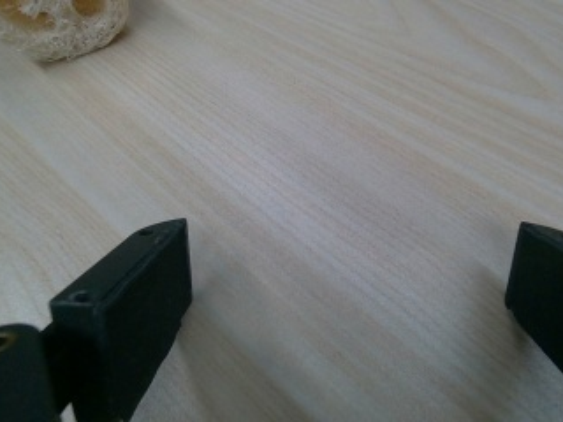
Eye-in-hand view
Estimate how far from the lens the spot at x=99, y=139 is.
around 13.1cm

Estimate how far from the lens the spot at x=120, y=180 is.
around 12.3cm

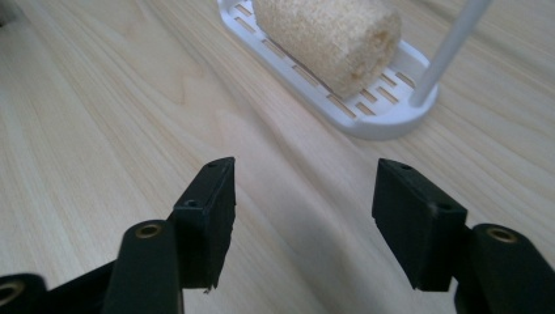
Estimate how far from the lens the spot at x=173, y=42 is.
around 20.1cm

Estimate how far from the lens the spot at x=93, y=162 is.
around 16.1cm

